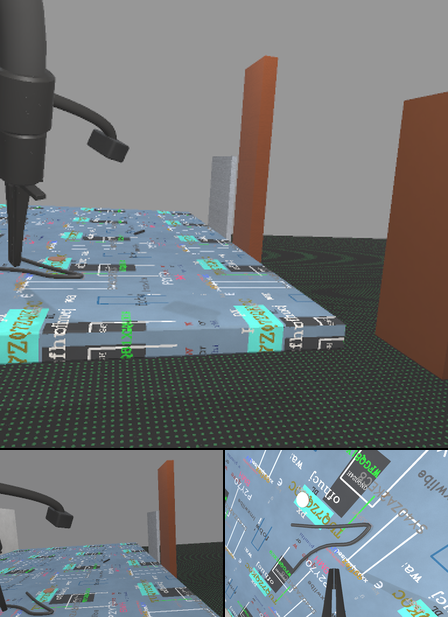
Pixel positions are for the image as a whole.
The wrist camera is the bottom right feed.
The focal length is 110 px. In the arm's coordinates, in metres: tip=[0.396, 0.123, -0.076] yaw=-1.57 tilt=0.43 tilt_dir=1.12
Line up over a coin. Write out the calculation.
Coin: at (302, 499)
Going straight down, the gripper lands at: (339, 564)
Offset right in the picture ≈ -0.064 m
Offset up in the picture ≈ 0.104 m
Picture right, in the arm's axes = (cos(yaw), sin(yaw)) = (cos(-1.57), sin(-1.57)) = (0.001, -1.000)
Picture up, in the arm's axes = (-sin(yaw), cos(yaw)) = (1.000, 0.001)
Move = offset right * picture right + offset up * picture up = -0.064 * (0.001, -1.000) + 0.104 * (1.000, 0.001) = (0.104, 0.064) m
New position = tip + move = (0.396, 0.123) + (0.104, 0.064) = (0.500, 0.187) m
Distance to move = sqrt(0.104^2 + 0.064^2) = 0.122 m
Lined up already (within 0.02 m)? 0.122 >= 0.02, so no
